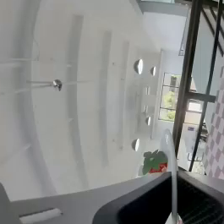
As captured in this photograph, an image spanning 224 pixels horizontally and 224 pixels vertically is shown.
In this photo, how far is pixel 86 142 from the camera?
4229mm

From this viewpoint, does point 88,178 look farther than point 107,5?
Yes

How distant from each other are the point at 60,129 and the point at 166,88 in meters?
4.67

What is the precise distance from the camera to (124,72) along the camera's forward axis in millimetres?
5025

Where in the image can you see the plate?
(167,149)

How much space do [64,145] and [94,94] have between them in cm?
170.3

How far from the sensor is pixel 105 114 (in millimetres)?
4867

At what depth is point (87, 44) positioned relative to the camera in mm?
3420

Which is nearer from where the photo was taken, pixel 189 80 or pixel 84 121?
pixel 189 80

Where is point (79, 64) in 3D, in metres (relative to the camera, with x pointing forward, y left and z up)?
(3.405, 0.883, 1.162)

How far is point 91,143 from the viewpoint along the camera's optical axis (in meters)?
4.45

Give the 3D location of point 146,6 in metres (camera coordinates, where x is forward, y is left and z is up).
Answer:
(2.727, -0.612, 2.730)

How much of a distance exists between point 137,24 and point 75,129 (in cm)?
322.3

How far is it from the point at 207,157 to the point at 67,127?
3.37 metres

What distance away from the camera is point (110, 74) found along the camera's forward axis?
4593 millimetres

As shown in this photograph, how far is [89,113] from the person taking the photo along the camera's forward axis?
164.62 inches

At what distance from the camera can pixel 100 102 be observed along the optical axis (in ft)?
14.89

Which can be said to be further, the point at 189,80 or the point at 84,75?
the point at 84,75
